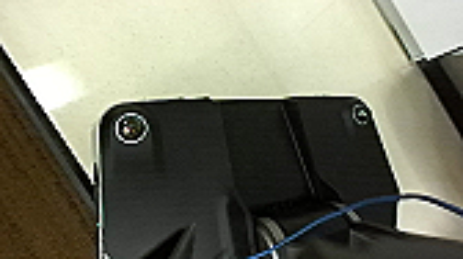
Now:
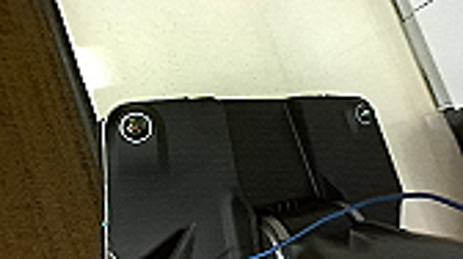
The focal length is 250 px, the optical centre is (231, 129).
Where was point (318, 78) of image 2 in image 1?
[291, 58]
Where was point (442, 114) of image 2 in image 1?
[416, 66]
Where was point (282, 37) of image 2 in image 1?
[246, 22]
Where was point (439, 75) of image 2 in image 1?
[406, 26]
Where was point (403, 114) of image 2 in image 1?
[379, 74]
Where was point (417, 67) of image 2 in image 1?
[384, 22]
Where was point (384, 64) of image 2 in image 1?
[353, 28]
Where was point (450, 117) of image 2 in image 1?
[424, 66]
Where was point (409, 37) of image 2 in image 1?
out of view
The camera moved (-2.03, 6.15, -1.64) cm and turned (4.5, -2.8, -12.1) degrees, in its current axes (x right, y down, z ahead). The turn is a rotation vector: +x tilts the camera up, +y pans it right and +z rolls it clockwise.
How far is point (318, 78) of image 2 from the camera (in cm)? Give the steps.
Same point in image 1: (291, 58)
Lens distortion: small
Without the rotation = (291, 58) rotated by (-4.5, 2.8, 12.1) degrees = (314, 93)
Shift in y = 93 - 78 = 15 px
Pixels from centre = 93 - 129 = -36 px
Depth = (focal length × move down - pixels from centre × move ahead) / shift = (250 × 6.15 - (-36) × (-1.64)) / 15 = (1537.5 - 59.04) / 15 = 1478.46 / 15 = 98.6 cm
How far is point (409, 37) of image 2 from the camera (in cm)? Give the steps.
Same point in image 1: out of view, so can't triangulate
Estimated depth ≈ 128.1 cm
